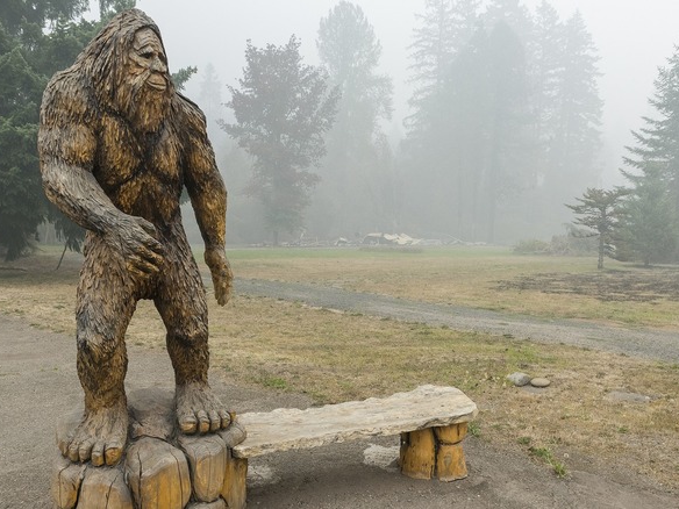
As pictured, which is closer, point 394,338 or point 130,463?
point 130,463

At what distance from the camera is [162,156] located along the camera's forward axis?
3.13m

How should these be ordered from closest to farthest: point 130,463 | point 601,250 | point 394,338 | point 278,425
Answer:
1. point 130,463
2. point 278,425
3. point 394,338
4. point 601,250

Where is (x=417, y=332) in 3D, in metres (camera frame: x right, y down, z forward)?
(1.35, 1.34, 9.18)

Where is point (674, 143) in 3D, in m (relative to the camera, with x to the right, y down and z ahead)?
(20.32, -6.73, 31.76)

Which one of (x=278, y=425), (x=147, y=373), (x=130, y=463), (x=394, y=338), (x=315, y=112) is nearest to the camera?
(x=130, y=463)

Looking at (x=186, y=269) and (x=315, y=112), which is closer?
(x=186, y=269)

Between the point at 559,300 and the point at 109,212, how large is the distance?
1322 cm

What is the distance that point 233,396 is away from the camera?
5.66 meters

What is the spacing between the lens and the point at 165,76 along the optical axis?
3016 mm

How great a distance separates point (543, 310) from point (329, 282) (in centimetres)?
702

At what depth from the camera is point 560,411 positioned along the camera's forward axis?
204 inches

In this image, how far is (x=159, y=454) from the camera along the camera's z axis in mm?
2836

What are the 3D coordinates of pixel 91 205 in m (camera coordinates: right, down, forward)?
(-1.25, -0.25, 2.78)

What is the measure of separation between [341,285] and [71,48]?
10.4m

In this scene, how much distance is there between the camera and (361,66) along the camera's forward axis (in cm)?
5133

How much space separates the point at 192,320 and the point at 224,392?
2.78 meters

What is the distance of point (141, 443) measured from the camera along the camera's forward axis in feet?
9.55

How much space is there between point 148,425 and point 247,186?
3833 cm

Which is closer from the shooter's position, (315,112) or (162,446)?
(162,446)

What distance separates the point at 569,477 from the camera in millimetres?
3846

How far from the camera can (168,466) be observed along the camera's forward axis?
279 cm

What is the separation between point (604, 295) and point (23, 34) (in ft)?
63.5
